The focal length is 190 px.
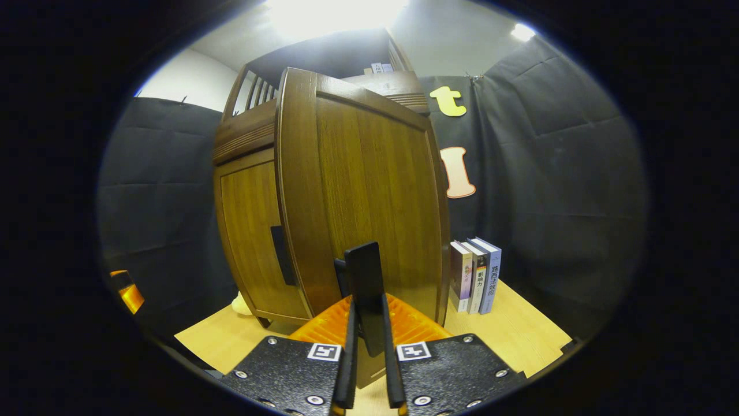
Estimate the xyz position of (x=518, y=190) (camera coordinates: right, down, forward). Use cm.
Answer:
(63.6, -10.5, 60.8)

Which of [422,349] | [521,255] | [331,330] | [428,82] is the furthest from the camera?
[428,82]

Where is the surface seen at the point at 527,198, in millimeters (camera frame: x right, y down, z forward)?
(649, -66, 558)

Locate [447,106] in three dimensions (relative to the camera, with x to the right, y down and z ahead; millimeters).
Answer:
(372, -578, 700)

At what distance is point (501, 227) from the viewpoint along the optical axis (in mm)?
692

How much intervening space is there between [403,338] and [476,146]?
34.58 inches

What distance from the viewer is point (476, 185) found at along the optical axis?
2.385 ft

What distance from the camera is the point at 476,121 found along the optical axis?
66.8 cm

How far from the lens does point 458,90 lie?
2.163ft

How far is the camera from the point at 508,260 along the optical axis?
0.64 m

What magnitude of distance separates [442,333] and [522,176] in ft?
2.70

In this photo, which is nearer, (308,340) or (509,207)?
(308,340)

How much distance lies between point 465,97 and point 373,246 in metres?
0.96

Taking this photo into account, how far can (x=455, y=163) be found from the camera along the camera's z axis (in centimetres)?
73.8

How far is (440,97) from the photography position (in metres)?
0.70

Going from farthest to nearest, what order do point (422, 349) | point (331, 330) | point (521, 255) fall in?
point (521, 255) > point (331, 330) > point (422, 349)

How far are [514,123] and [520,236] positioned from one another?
1.899 feet

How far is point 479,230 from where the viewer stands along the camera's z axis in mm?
761

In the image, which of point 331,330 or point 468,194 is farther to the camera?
point 468,194

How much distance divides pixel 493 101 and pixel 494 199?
1.891 feet

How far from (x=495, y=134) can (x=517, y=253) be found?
2.008 ft

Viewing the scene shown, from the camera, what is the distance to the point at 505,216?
0.67 meters

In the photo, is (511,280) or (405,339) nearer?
(405,339)
